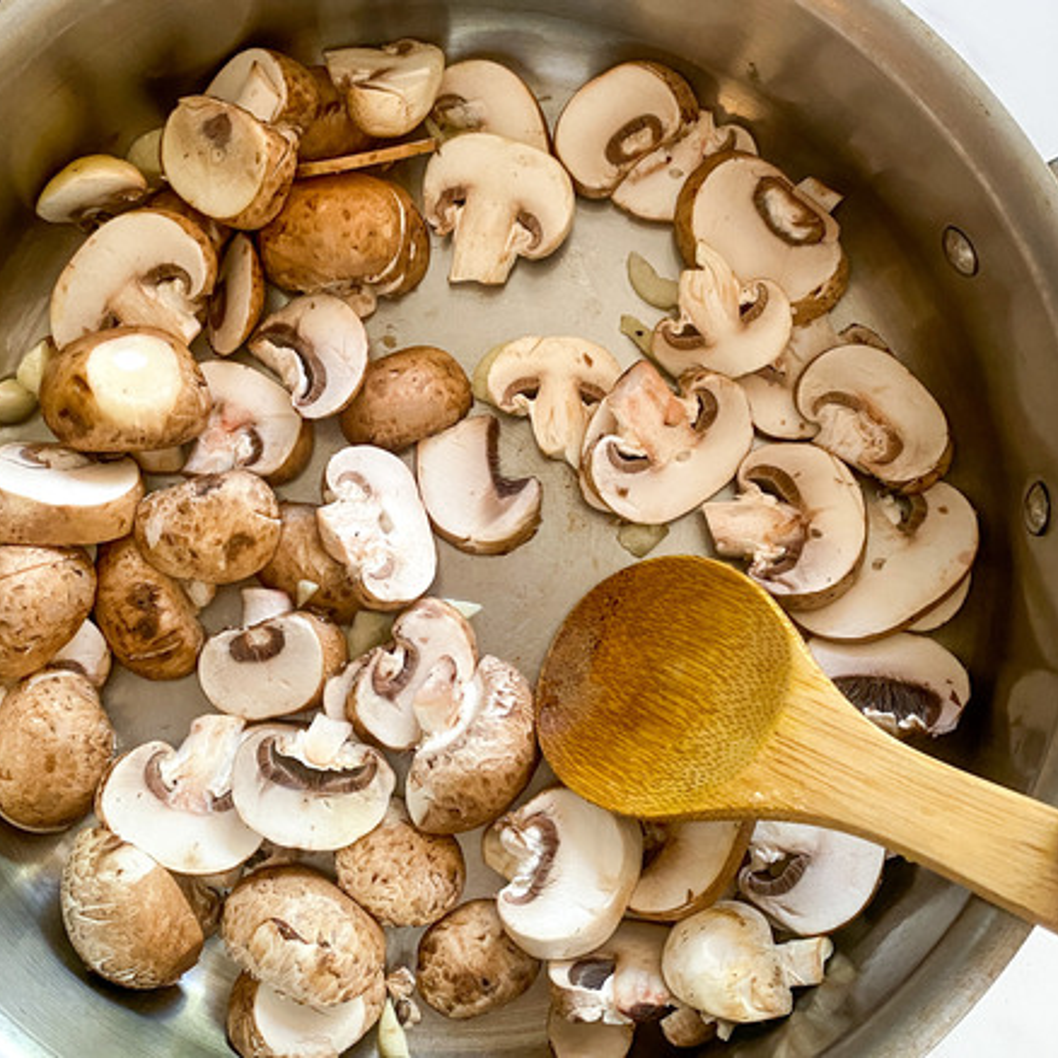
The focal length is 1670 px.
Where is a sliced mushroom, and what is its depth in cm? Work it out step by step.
Location: (902, 566)
Edge pixels: (829, 638), (965, 498)
Apparent span = √((965 - 829)² + (638 - 498)²) = 195 px
Physical span ≈ 4.9 cm
Distance = focal length · physical span / apparent span = 1670 · 4.9 / 195 = 42.0 cm
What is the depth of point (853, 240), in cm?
44.6
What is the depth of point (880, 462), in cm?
42.7
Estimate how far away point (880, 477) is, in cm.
42.9
